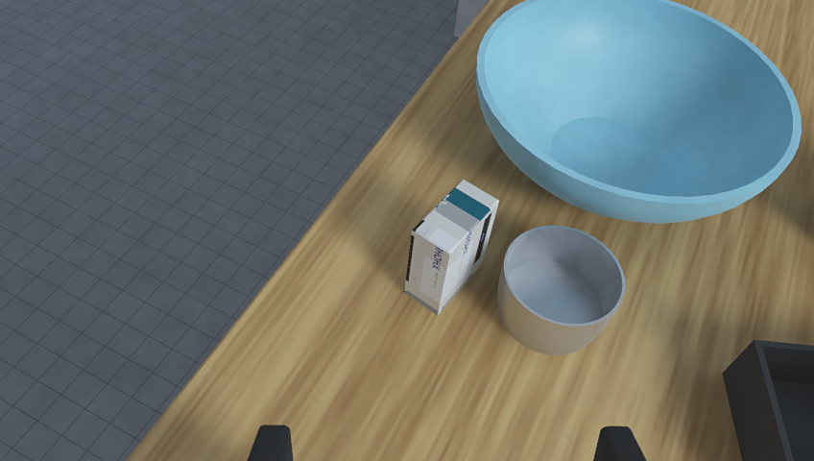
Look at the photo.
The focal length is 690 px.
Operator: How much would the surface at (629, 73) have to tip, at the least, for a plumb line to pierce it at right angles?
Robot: Approximately 41°
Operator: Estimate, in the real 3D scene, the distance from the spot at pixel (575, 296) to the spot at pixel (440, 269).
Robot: Approximately 8.0 cm
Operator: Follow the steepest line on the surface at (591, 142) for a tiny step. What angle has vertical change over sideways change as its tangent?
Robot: Approximately 0°
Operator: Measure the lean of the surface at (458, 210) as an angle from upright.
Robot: Approximately 90°
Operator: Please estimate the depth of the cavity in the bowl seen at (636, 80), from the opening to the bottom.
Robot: Approximately 5.8 cm
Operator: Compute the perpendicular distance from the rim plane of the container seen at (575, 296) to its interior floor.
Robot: Approximately 2.6 cm
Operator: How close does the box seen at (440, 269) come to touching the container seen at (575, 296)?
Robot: Approximately 1.3 cm
